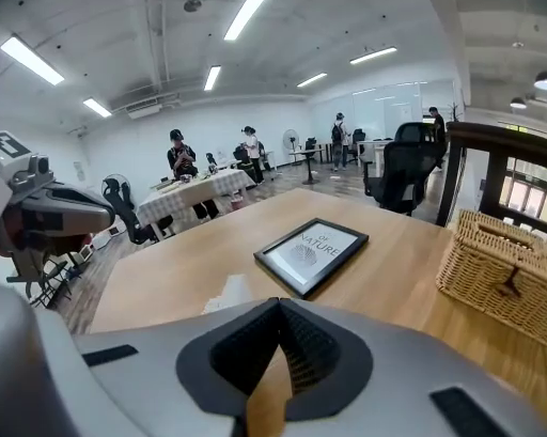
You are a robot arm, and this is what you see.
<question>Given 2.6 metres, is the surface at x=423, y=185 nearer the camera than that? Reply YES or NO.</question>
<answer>YES</answer>
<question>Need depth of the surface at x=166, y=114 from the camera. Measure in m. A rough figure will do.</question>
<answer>about 4.17 metres</answer>
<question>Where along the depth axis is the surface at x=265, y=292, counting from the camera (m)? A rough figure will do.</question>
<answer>about 0.27 metres</answer>
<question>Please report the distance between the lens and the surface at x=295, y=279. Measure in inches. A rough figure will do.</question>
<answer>about 10 inches</answer>
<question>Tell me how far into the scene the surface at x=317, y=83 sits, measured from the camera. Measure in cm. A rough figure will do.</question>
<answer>about 534 centimetres</answer>
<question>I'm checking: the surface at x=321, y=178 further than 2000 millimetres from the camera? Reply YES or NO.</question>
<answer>YES</answer>
